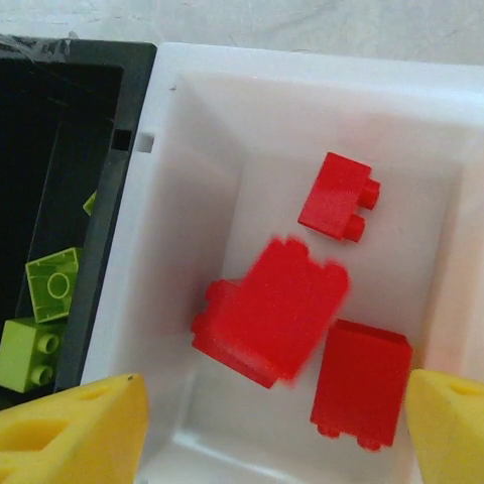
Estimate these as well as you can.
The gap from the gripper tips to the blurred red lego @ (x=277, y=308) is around 2.5 inches.
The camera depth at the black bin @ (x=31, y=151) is 8.7 inches.
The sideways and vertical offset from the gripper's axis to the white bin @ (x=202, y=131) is 1.1 inches to the left and 1.7 inches up.
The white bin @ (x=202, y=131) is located 4.0 inches from the end effector's fingertips.
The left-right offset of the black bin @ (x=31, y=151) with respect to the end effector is 5.3 inches to the left.
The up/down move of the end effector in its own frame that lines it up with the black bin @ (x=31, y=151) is 0.8 inches up.
